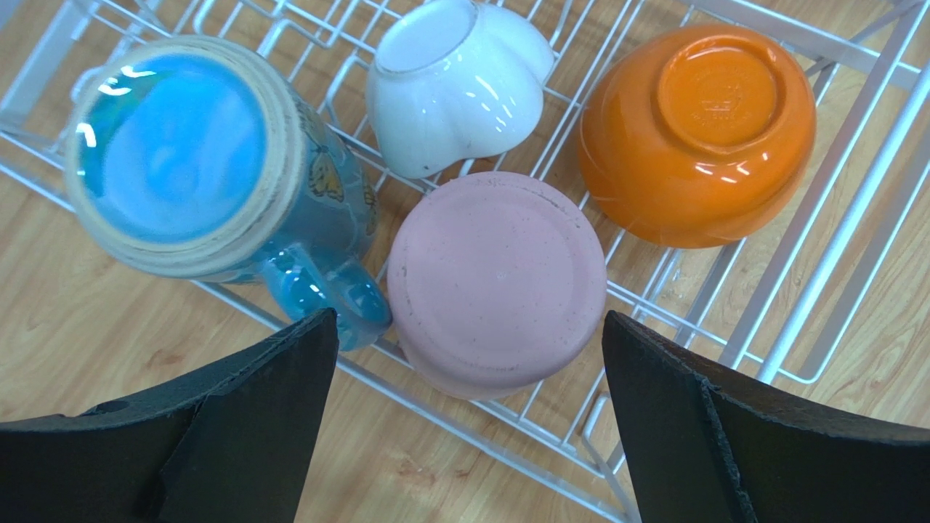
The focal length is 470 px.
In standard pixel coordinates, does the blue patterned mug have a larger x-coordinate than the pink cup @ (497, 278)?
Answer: no
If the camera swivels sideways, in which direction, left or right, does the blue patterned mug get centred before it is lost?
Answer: left
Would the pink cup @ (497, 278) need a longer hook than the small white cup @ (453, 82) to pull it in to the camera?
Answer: no
